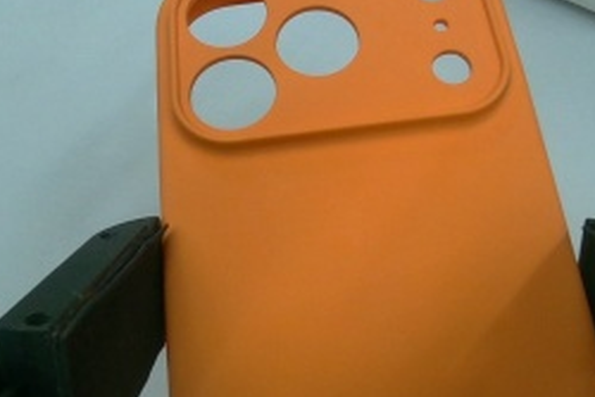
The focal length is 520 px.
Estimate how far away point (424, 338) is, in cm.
7.7
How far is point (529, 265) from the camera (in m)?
0.081
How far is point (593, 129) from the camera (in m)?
0.199
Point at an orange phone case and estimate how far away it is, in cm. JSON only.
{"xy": [386, 360], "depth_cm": 7.6}
